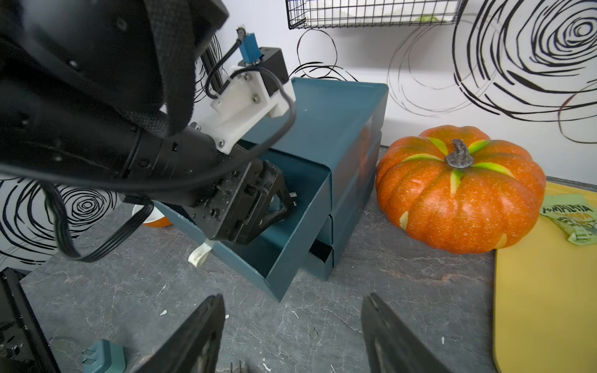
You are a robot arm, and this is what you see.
Turning the photo upside down by spinning it 180 degrees, on which side would the orange pumpkin appear, left or right? Answer in JSON.
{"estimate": "left"}

An arrow drawn on the photo from the orange pumpkin to the teal plug points which way horizontally, left or right? Answer in JSON.
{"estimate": "left"}

